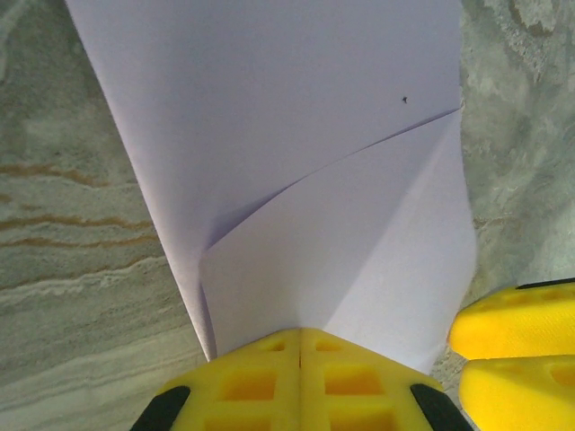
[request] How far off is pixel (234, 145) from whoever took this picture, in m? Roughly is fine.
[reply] 0.07
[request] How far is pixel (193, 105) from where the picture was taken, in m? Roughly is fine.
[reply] 0.06
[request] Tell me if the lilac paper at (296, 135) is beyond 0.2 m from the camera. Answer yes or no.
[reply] No.
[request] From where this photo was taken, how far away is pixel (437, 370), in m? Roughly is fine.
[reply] 0.15
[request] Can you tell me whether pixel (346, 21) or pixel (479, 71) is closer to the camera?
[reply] pixel (346, 21)
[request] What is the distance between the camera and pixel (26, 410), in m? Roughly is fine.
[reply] 0.06
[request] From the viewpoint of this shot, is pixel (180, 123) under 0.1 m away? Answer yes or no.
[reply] Yes.
